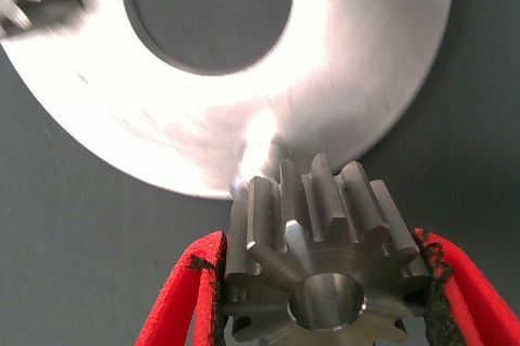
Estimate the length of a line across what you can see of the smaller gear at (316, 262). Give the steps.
Actual size ≈ 3.9 cm
Edge pixels: (226, 262), (423, 262)
Apparent size = 423 - 226 = 197 px
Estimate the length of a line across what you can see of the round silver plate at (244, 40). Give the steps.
Actual size ≈ 12.2 cm
Edge pixels: (5, 40), (439, 40)
Apparent size = 439 - 5 = 434 px
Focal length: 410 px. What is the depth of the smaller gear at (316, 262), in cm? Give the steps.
Distance from the camera = focal length * actual size / apparent size = 410 * 3.9 / 197 = 8.1 cm
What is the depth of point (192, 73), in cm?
13.7
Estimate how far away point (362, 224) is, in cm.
7.9
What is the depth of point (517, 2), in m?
0.127
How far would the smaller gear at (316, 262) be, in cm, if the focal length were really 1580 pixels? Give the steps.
Distance from the camera = focal length * actual size / apparent size = 1580 * 3.9 / 197 = 31.3 cm
